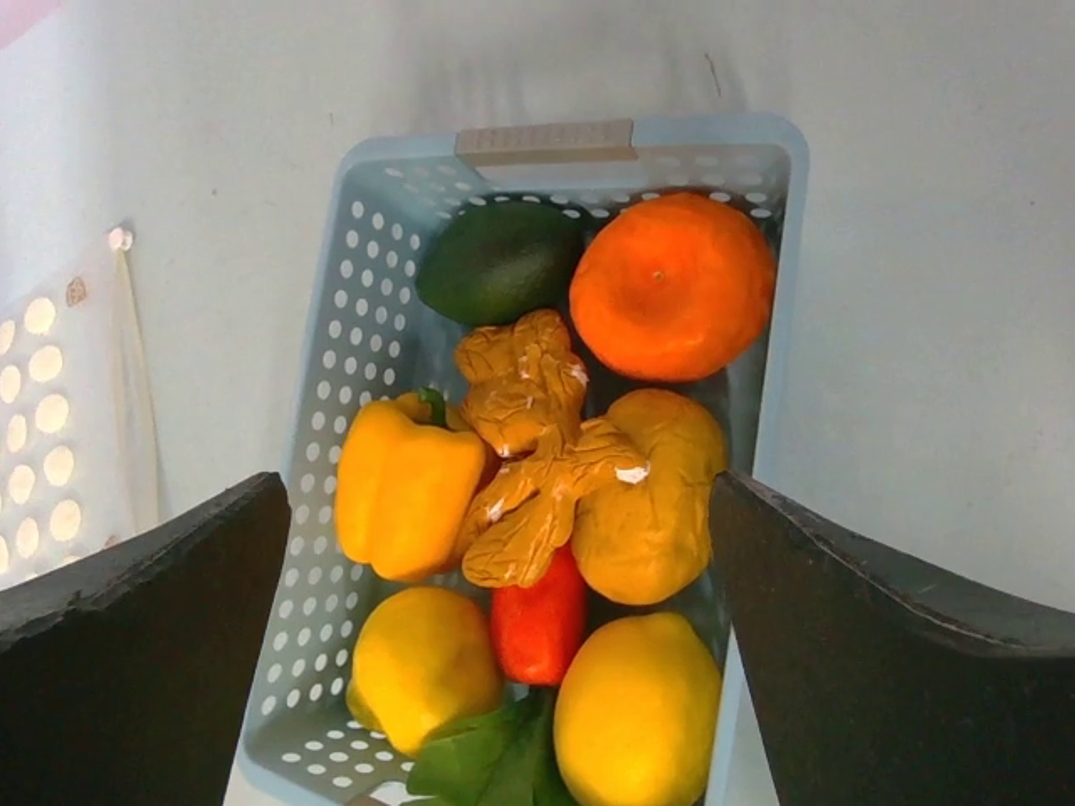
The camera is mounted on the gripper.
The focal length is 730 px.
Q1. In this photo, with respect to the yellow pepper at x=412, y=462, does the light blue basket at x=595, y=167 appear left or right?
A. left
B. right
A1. B

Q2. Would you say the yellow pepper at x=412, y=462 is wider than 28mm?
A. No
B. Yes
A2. B

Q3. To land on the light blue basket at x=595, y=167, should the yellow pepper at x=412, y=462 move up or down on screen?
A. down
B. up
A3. B

